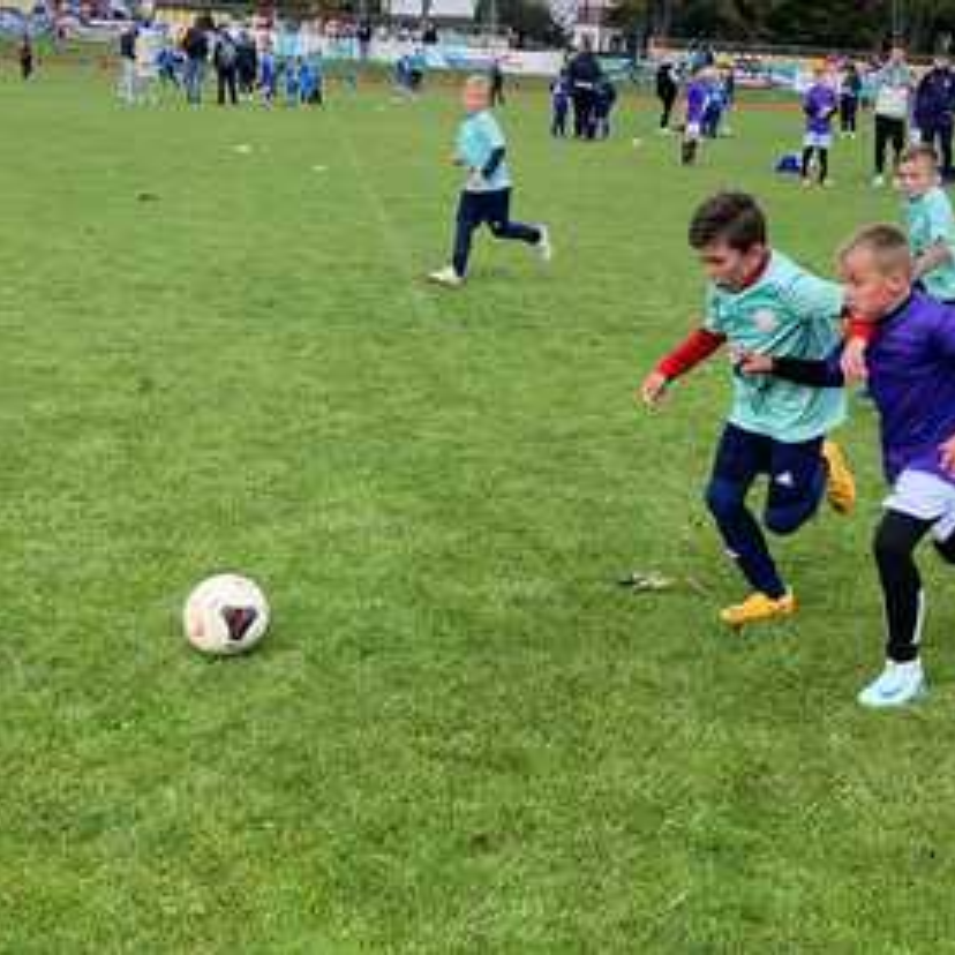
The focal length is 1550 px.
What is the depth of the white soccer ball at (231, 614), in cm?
526.6
